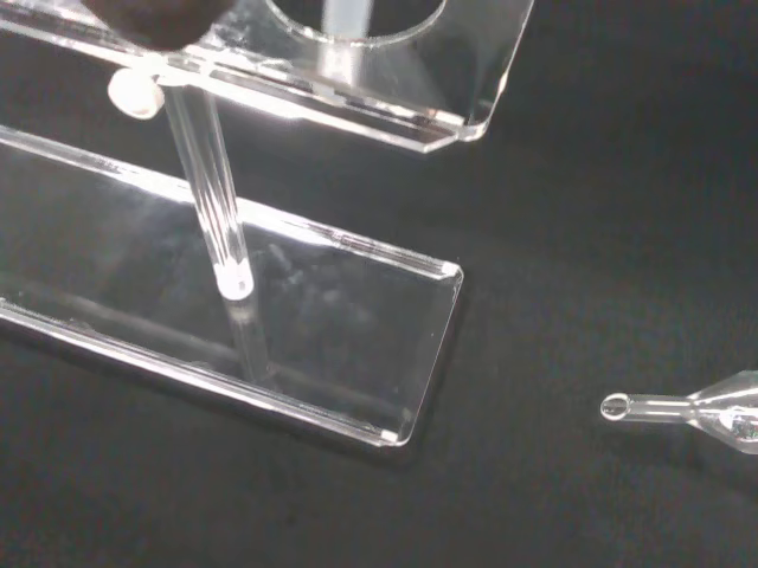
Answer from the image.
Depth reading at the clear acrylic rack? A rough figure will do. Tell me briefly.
0.35 m or so.
